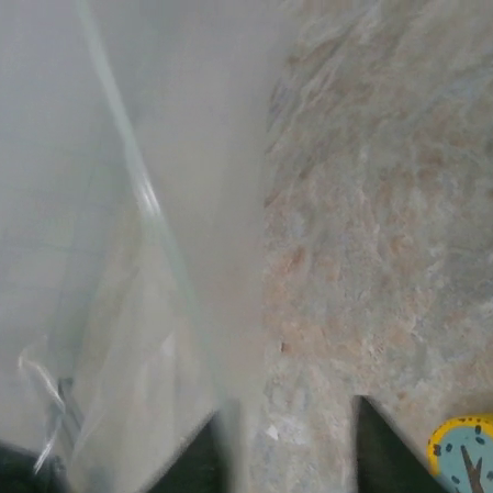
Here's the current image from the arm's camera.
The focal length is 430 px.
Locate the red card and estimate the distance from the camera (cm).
I can't answer that: there isn't a red card in the photo.
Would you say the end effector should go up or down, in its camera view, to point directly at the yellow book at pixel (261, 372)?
I don't see a yellow book.
How much does the wrist need to advance for the fingertips to be even with the small yellow tree trinket at pixel (492, 467), in cm?
4.6 centimeters.
